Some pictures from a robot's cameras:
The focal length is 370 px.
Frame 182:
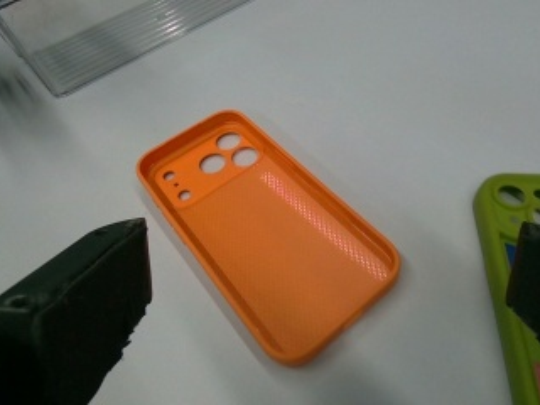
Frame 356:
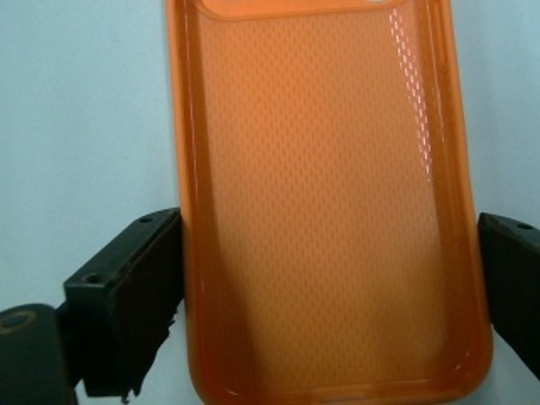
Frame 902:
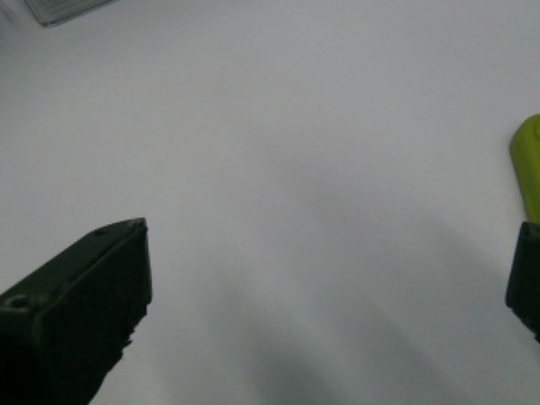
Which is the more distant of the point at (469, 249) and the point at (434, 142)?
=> The point at (434, 142)
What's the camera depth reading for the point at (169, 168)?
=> 186 millimeters
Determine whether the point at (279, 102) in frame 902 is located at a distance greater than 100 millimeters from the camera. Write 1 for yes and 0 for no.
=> 1
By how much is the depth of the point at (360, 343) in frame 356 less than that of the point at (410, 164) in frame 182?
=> 116 millimeters
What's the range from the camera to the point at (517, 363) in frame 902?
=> 116 millimeters
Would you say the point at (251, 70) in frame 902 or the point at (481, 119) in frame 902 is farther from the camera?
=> The point at (251, 70) in frame 902
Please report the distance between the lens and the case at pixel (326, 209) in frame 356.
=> 97 millimeters
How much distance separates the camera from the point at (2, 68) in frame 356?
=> 126 millimeters
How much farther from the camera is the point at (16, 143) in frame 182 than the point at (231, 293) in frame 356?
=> 188 millimeters
